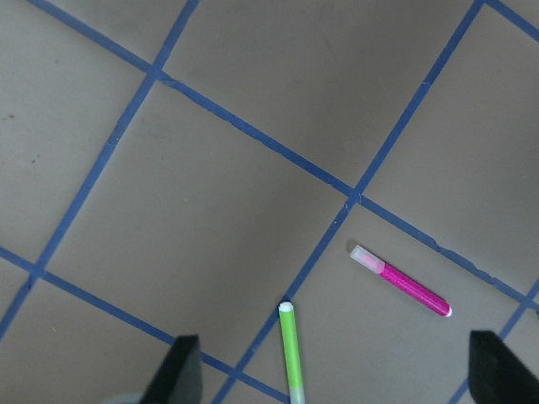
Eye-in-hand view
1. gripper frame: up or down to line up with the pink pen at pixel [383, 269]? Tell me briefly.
Shift down.
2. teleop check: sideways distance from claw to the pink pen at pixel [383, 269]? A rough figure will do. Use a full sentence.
The TCP must translate sideways to align with the pink pen at pixel [383, 269], by 8 cm right.
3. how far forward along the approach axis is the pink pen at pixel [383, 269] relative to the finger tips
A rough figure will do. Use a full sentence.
The remaining forward travel before the fingers are even with the pink pen at pixel [383, 269] is 31 cm.
